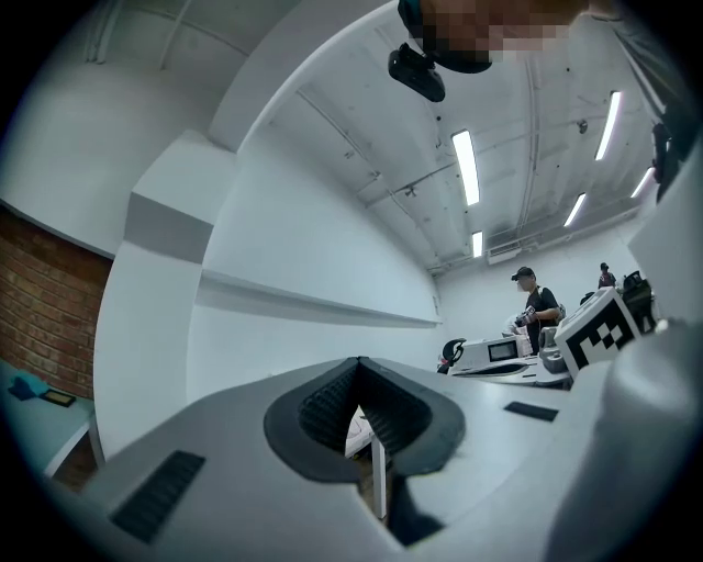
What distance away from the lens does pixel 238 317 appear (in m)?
0.842

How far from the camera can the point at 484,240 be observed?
139.12 inches

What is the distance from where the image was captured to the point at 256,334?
2.938 ft

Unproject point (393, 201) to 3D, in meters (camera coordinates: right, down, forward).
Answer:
(0.618, -1.182, 2.313)

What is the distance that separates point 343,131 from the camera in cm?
140.8

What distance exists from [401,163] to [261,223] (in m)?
1.956

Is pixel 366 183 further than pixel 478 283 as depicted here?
No

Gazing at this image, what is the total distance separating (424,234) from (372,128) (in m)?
2.221

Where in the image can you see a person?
[537, 302]

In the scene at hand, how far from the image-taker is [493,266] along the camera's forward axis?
386.9cm

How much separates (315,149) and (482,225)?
368.7cm

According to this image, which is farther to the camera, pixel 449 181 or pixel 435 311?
pixel 435 311

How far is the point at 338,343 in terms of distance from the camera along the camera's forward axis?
1400 mm

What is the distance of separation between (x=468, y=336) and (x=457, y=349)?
12.830ft

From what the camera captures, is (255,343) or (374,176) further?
(374,176)

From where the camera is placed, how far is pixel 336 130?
1.378 metres

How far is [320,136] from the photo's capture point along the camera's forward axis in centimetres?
143.3

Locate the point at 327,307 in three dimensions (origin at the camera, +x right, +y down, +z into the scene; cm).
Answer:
(-21.7, 24.6, 142.9)
